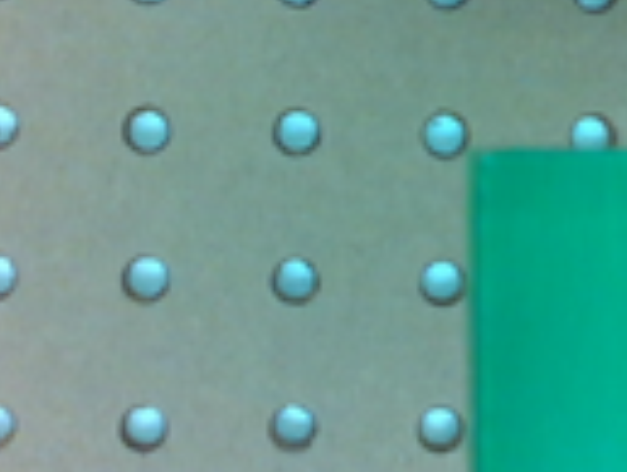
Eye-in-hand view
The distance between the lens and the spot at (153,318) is 10 inches.
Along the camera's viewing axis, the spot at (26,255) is 10 inches out.
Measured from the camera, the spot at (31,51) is 10 inches away.
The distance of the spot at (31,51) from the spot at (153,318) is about 2 inches.
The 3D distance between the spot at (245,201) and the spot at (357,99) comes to 1 inch.
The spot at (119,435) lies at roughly 10 inches from the camera.
